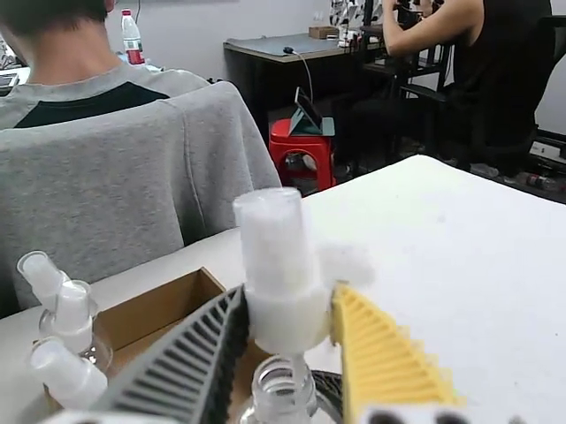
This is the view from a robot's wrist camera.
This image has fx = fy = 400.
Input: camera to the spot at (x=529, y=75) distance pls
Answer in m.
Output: 1.30 meters.
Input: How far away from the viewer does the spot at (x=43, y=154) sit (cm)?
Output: 39 centimeters.
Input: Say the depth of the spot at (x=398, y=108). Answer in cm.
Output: 157 centimeters.
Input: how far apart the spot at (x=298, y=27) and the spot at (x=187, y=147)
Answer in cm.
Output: 207 centimeters.
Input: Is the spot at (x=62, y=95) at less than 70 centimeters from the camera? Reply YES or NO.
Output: YES.
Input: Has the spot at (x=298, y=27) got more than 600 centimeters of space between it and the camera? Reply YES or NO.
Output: NO.
